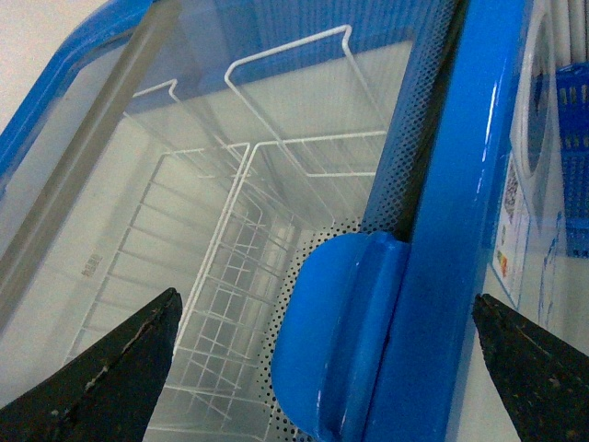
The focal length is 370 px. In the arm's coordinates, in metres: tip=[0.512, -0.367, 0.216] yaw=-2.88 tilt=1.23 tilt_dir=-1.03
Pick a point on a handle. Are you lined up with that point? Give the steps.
Handle: at (337, 341)
Going straight down, the gripper lands at: (378, 335)
Offset right in the image ≈ -0.012 m
Offset up in the image ≈ -0.002 m
Image right, in the arm's axes = (cos(yaw), sin(yaw)) = (cos(-2.88), sin(-2.88)) = (-0.966, -0.259)
Image up, in the arm's axes = (-sin(yaw), cos(yaw)) = (0.259, -0.966)
Move = offset right · image right + offset up · image up = -0.012 · (-0.966, -0.259) + (-0.002) · (0.259, -0.966) = (0.011, 0.005) m
Goal = tip + move = (0.512, -0.367) + (0.011, 0.005) = (0.523, -0.362) m
Length of the move = √(0.011² + 0.005²) = 0.012 m
Lined up (within 0.02 m)? 0.012 < 0.02, so yes
